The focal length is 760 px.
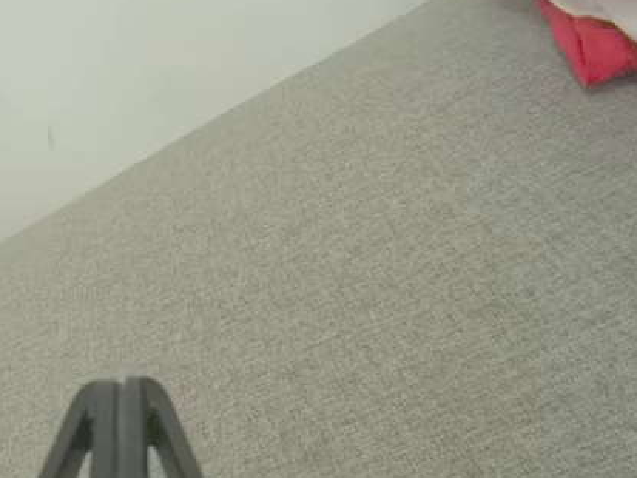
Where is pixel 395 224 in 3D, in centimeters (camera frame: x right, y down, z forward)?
(2.6, -0.4, 27.9)

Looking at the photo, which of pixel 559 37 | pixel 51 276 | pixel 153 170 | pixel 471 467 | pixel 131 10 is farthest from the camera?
pixel 131 10

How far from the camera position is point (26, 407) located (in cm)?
27.1

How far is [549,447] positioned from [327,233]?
0.12 metres

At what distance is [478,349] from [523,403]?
0.075ft

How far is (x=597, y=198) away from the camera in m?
0.25

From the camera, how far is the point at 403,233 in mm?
272

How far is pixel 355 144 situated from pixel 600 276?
0.14 metres

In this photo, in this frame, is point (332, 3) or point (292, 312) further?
point (332, 3)

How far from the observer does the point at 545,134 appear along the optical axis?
0.949ft

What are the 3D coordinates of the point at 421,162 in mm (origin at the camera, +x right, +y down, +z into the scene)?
(36, -27, 303)

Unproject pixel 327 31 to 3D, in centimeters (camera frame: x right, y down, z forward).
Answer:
(0.3, -15.3, 61.5)

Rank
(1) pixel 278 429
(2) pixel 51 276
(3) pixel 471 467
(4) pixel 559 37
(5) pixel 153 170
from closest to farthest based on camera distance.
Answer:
(3) pixel 471 467 → (1) pixel 278 429 → (4) pixel 559 37 → (2) pixel 51 276 → (5) pixel 153 170

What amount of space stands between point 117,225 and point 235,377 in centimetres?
15.9

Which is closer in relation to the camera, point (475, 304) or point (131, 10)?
point (475, 304)

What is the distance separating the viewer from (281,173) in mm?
346

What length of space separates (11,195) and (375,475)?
0.51m

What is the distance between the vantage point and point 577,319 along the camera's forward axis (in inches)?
8.58

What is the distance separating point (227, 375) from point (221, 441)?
28 millimetres

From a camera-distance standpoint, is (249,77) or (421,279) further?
(249,77)

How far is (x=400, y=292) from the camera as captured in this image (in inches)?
9.81

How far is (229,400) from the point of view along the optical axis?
237 mm

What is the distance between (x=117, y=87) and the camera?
1.957 feet
